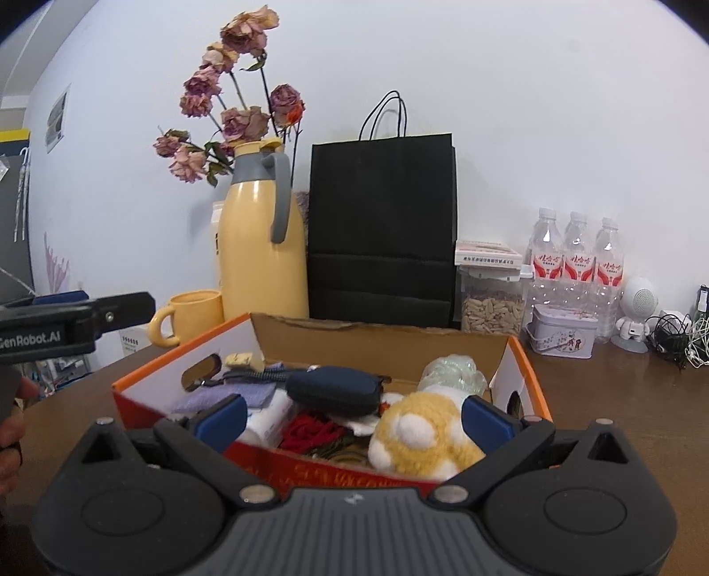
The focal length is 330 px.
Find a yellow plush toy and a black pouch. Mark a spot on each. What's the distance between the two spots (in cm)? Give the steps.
Yellow plush toy: at (419, 438), depth ~ 17.8 cm
Black pouch: at (338, 391), depth ~ 23.9 cm
Offset across the image ~ 5.2 cm
Depth offset = 23.9 - 17.8 = 6.1 cm
Total distance = sqrt(offset across the image**2 + depth offset**2) = sqrt(5.2**2 + 6.1**2) = 8.0 cm
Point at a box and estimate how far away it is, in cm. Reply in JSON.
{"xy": [399, 352], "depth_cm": 37.6}
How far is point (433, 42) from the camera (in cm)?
46.7
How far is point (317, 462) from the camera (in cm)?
16.0
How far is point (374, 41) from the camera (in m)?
0.504
